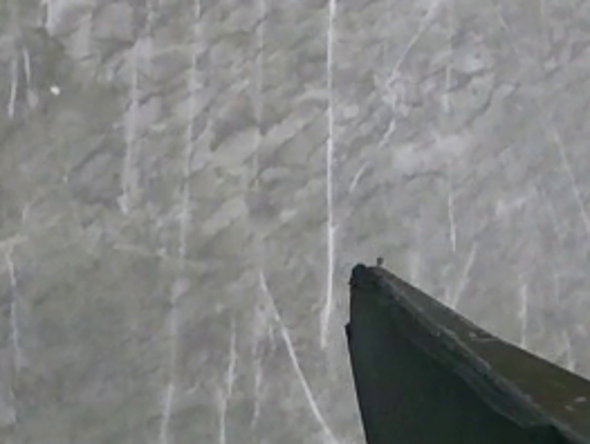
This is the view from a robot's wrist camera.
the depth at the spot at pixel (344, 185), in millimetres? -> The spot at pixel (344, 185) sits about 438 millimetres away.
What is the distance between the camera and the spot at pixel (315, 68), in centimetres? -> The spot at pixel (315, 68) sits about 43.1 centimetres away.
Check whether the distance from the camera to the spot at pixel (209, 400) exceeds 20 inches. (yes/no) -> No.
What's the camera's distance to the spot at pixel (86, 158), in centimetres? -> Around 36.5 centimetres.
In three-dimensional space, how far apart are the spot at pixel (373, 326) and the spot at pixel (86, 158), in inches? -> Around 9.8 inches, point to point.
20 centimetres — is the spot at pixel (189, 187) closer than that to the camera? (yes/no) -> No.
